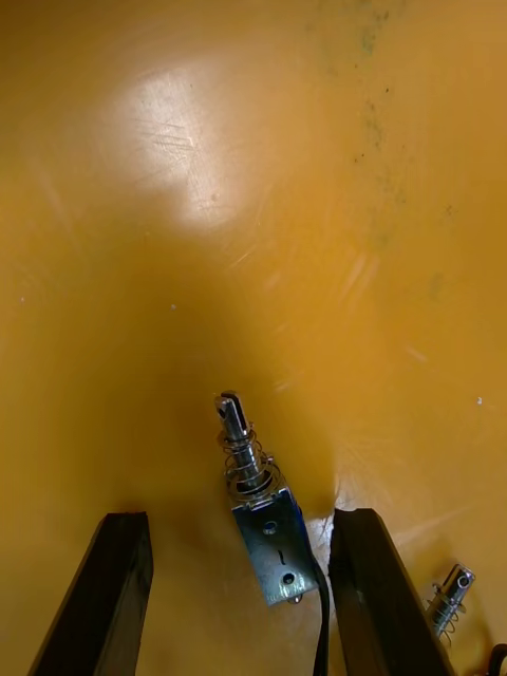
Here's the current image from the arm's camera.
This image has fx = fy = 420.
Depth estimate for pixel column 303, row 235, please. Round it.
9 centimetres

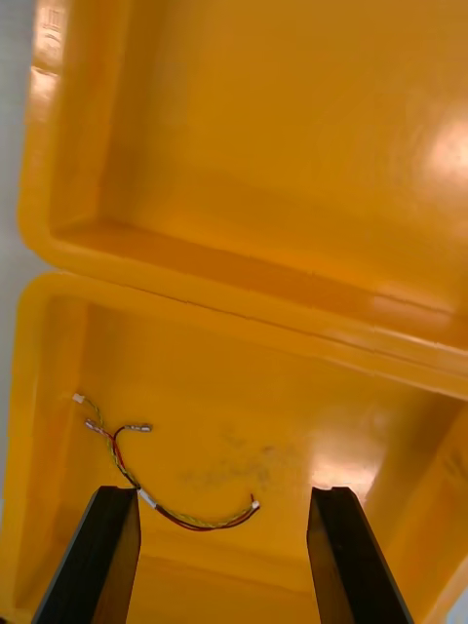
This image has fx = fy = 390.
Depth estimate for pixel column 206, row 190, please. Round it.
25 centimetres

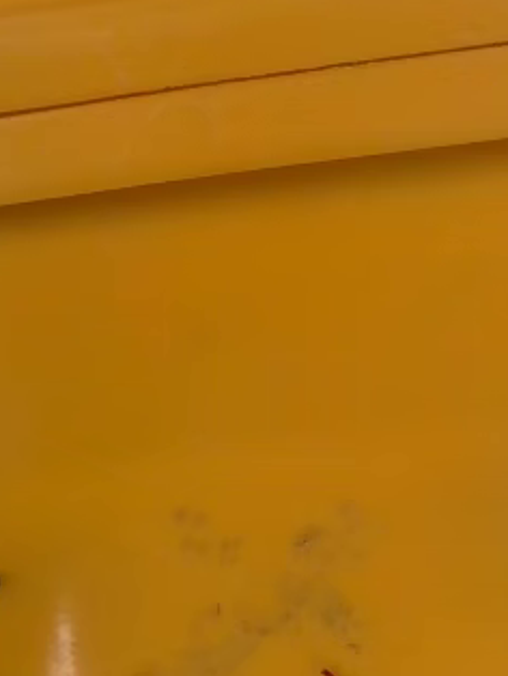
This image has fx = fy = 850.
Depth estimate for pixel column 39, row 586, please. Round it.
26 centimetres

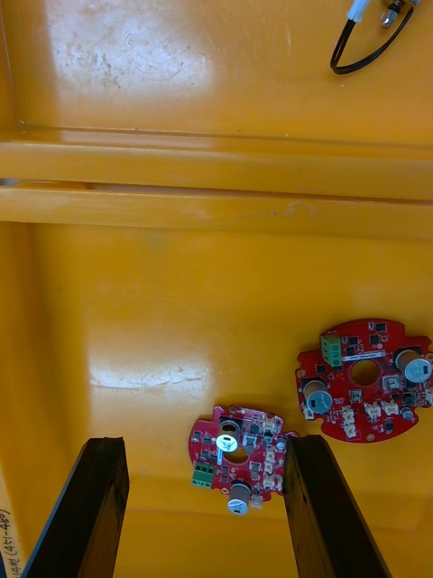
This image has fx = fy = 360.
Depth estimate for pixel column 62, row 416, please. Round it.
27 centimetres

